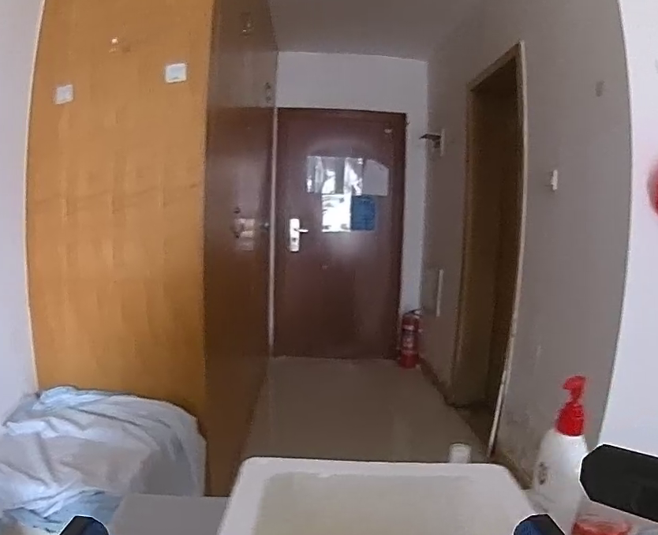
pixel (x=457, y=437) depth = 242.9 cm
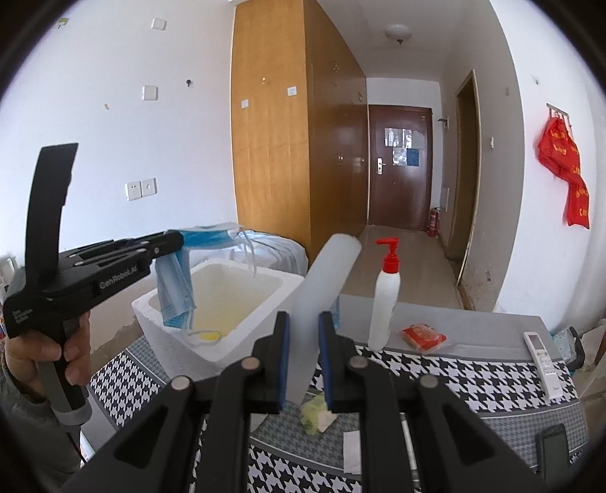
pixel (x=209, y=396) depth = 6.5 cm
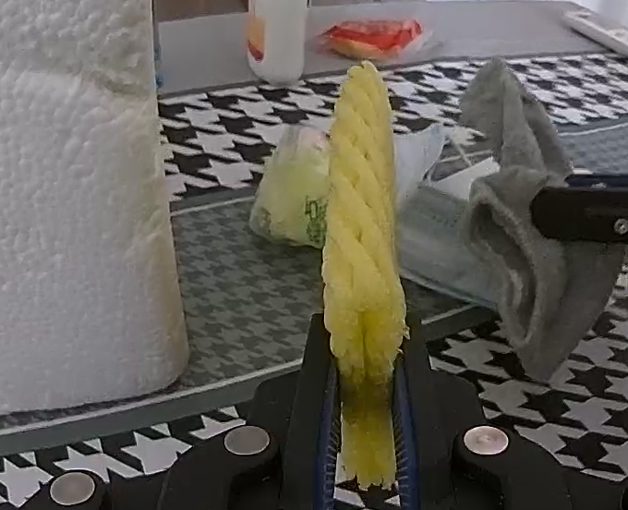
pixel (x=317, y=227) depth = 22.9 cm
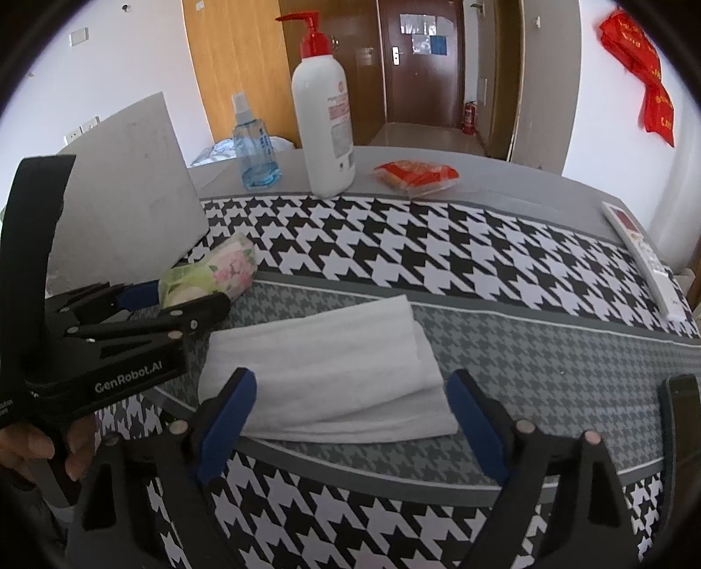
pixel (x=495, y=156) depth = 207.5 cm
